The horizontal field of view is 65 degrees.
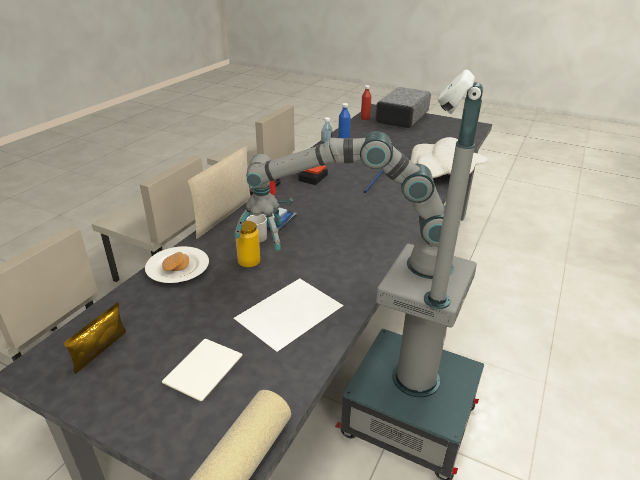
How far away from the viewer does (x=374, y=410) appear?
2.068 m

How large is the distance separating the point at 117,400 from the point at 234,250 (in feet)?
2.801

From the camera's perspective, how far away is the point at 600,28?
553.4 cm

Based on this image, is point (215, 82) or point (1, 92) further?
point (215, 82)

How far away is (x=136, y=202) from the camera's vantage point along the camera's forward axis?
10.511ft

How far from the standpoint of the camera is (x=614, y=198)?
4.288m

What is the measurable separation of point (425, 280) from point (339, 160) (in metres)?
0.536

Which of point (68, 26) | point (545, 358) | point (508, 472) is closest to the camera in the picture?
point (508, 472)

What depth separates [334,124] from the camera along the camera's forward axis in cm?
572.5

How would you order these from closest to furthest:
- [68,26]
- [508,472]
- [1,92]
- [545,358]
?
[508,472], [545,358], [1,92], [68,26]

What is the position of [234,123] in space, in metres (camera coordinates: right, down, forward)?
(-0.979, -1.333, 5.706)

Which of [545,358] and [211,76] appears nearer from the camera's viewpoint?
[545,358]

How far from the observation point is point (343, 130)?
3194mm

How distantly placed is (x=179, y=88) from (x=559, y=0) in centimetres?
480.9

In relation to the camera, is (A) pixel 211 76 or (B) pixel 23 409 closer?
(B) pixel 23 409

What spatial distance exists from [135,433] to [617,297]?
2975mm

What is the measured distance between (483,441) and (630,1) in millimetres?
5256

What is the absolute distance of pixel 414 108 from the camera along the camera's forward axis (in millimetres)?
3457

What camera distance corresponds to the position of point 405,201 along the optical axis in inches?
102.93

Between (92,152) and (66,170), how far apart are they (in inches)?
16.90

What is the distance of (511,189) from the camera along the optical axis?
14.449ft

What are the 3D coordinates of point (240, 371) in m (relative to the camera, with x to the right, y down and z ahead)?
(-0.259, 0.428, 1.623)

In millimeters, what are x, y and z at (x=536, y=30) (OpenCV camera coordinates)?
(2530, -2448, 5826)
